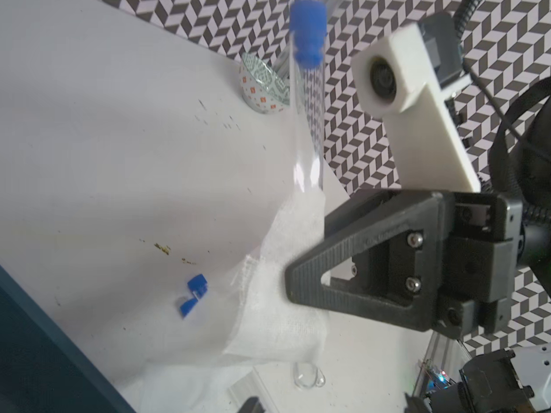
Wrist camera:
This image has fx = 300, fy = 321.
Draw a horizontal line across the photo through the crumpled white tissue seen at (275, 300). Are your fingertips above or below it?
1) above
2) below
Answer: 2) below
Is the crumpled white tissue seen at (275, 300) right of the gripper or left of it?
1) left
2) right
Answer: 1) left
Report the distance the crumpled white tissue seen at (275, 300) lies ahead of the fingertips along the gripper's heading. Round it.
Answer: 4 cm
